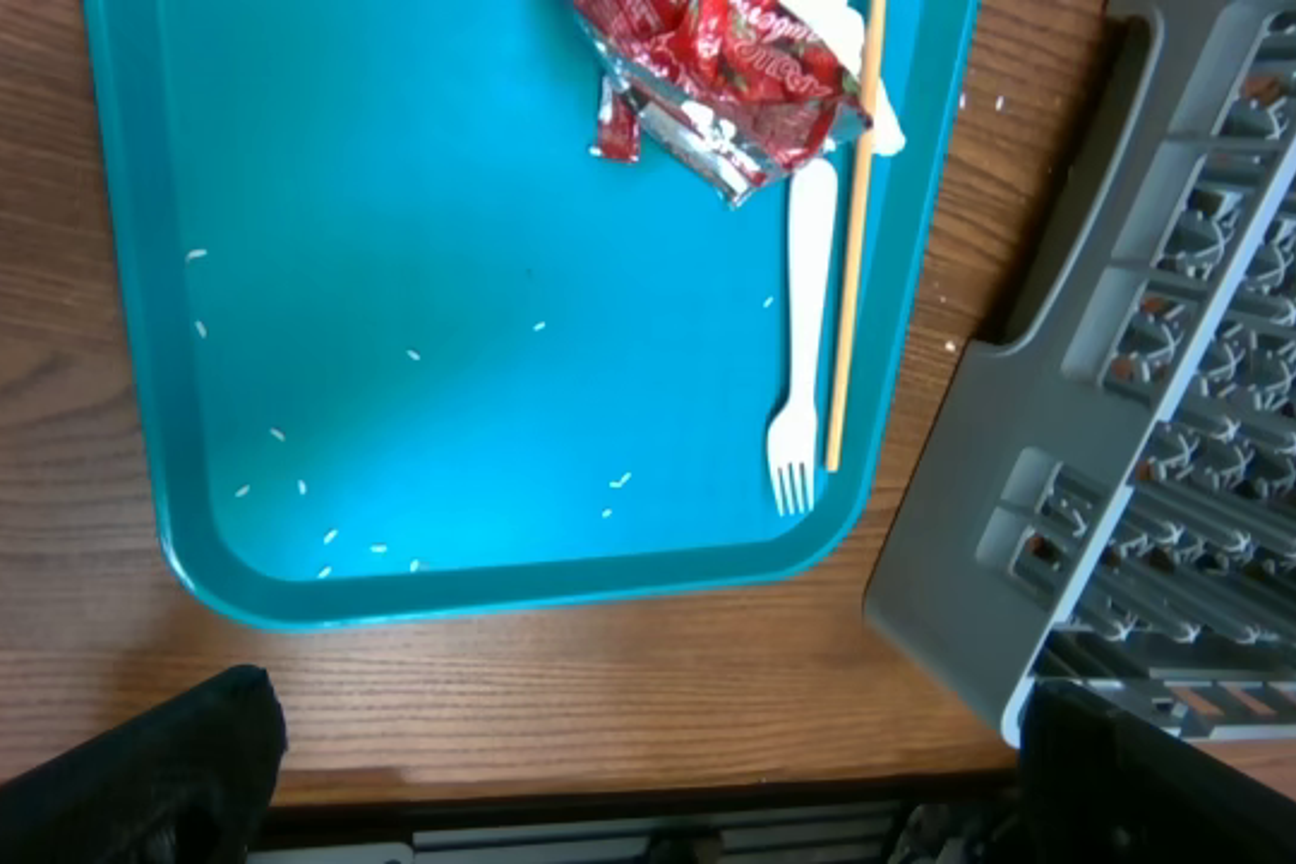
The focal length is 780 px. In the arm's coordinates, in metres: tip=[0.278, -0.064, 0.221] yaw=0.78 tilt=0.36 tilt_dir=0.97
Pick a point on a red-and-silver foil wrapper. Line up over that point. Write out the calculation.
Red-and-silver foil wrapper: at (721, 70)
Where the gripper would land: (443, 306)
Offset right in the picture ≈ 0.088 m
Offset up in the picture ≈ 0.080 m
Picture right, in the arm's axes = (cos(yaw), sin(yaw)) = (cos(0.78), sin(0.78)) = (0.711, 0.703)
Picture up, in the arm's axes = (-sin(yaw), cos(yaw)) = (-0.703, 0.711)
Move = offset right × picture right + offset up × picture up = 0.088 × (0.711, 0.703) + 0.080 × (-0.703, 0.711) = (0.006, 0.119) m
New position = tip + move = (0.278, -0.064) + (0.006, 0.119) = (0.284, 0.055) m
Length of the move = √(0.006² + 0.119²) = 0.119 m
Lined up before the move (within 0.02 m)? 0.119 ≥ 0.02, so no
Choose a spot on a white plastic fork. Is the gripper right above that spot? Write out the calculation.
White plastic fork: at (802, 313)
Where the gripper would land: (443, 306)
Offset right in the picture ≈ 0.150 m
Offset up in the picture ≈ -0.012 m
Picture right, in the arm's axes = (cos(yaw), sin(yaw)) = (cos(0.78), sin(0.78)) = (0.711, 0.703)
Picture up, in the arm's axes = (-sin(yaw), cos(yaw)) = (-0.703, 0.711)
Move = offset right × picture right + offset up × picture up = 0.150 × (0.711, 0.703) + (-0.012) × (-0.703, 0.711) = (0.115, 0.097) m
New position = tip + move = (0.278, -0.064) + (0.115, 0.097) = (0.393, 0.033) m
Length of the move = √(0.115² + 0.097²) = 0.150 m
Lined up (within 0.02 m)? 0.150 ≥ 0.02, so no
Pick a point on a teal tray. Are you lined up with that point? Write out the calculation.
Teal tray: at (363, 481)
Where the gripper would land: (443, 306)
Offset right in the picture ≈ -0.036 m
Offset up in the picture ≈ -0.067 m
Picture right, in the arm's axes = (cos(yaw), sin(yaw)) = (cos(0.78), sin(0.78)) = (0.711, 0.703)
Picture up, in the arm's axes = (-sin(yaw), cos(yaw)) = (-0.703, 0.711)
Move = offset right × picture right + offset up × picture up = -0.036 × (0.711, 0.703) + (-0.067) × (-0.703, 0.711) = (0.022, -0.073) m
New position = tip + move = (0.278, -0.064) + (0.022, -0.073) = (0.300, -0.137) m
Length of the move = √(0.022² + (-0.073)²) = 0.076 m
Lined up (within 0.02 m)? 0.076 ≥ 0.02, so no
